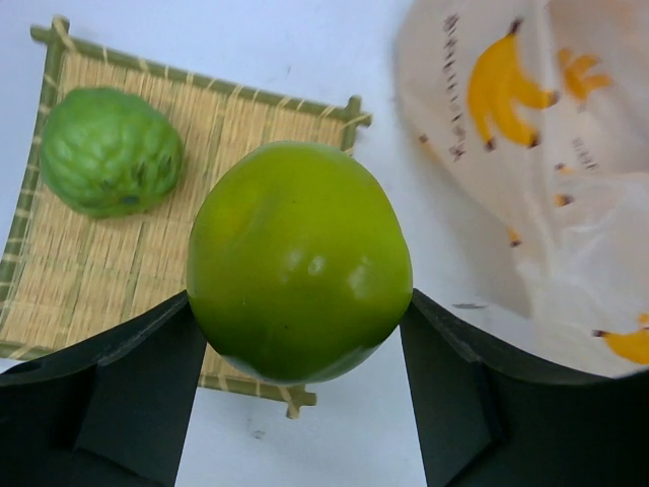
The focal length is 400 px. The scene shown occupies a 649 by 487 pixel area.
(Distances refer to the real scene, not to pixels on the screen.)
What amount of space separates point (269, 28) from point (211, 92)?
2.76 inches

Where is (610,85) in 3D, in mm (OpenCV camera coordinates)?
(240, -135, 322)

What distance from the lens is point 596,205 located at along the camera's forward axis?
8.65 inches

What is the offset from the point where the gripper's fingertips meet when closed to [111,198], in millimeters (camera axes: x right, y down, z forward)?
(-110, -45, 69)

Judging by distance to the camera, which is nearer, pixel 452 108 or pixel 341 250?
pixel 341 250

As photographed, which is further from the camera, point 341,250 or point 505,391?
point 341,250

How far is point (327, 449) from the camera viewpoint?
290 mm

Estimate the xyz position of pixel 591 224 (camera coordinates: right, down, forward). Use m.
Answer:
(0.152, -0.014, 0.219)

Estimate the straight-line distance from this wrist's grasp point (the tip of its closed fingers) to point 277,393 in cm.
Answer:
14.5

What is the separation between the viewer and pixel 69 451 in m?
0.07

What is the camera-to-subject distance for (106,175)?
0.677ft

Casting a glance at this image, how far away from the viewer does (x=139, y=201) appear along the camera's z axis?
0.755 ft

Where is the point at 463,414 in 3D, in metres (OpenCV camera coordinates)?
(0.031, 0.035, 0.083)

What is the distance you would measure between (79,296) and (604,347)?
32.0 centimetres

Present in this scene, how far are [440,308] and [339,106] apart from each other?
227 millimetres

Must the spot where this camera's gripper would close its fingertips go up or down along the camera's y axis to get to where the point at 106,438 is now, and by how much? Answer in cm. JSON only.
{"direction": "down", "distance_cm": 2.0}

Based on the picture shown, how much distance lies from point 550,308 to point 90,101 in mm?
266

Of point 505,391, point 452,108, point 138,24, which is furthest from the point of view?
point 138,24

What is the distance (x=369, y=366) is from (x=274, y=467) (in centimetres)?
9.9

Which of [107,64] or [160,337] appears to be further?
[107,64]

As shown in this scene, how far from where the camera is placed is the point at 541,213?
0.679ft

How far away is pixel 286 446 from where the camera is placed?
11.21 inches

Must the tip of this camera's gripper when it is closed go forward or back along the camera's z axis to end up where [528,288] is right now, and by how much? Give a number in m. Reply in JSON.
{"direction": "forward", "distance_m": 0.057}

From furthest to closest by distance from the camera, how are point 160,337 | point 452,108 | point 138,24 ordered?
point 138,24 → point 452,108 → point 160,337

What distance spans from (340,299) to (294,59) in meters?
0.25

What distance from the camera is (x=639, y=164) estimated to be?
0.34 m

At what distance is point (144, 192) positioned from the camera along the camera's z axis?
22.4 cm
